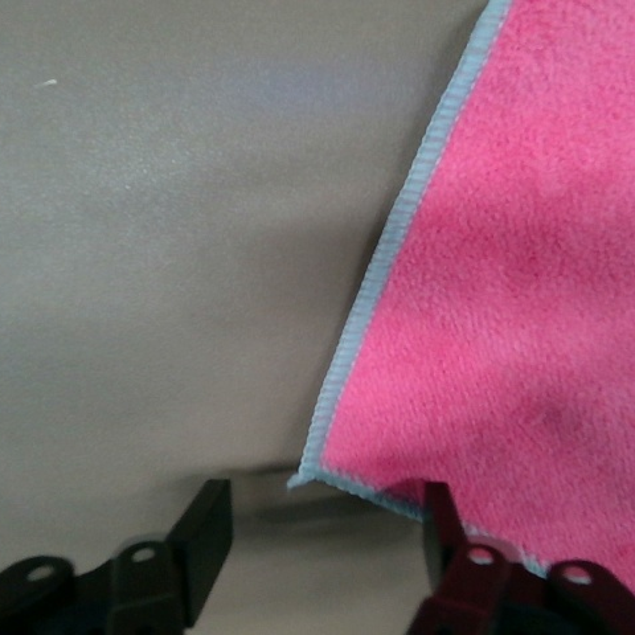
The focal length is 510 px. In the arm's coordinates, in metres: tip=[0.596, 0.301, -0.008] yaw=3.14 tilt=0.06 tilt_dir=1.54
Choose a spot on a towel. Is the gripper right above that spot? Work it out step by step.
Towel: at (562, 344)
Spot straight below the gripper: (330, 505)
Gap right in the picture ≈ 0.069 m
Gap up in the picture ≈ 0.053 m
Picture right, in the arm's axes = (cos(yaw), sin(yaw)) = (cos(3.14), sin(3.14)) = (-1.000, 0.002)
Picture up, in the arm's axes = (-sin(yaw), cos(yaw)) = (-0.002, -1.000)
Move = gap right × picture right + gap up × picture up = 0.069 × (-1.000, 0.002) + 0.053 × (-0.002, -1.000) = (-0.069, -0.053) m
Target = tip + move = (0.596, 0.301) + (-0.069, -0.053) = (0.527, 0.248) m
Distance to move = √((-0.069)² + (-0.053)²) = 0.087 m
Lined up (within 0.02 m)? 0.087 ≥ 0.02, so no
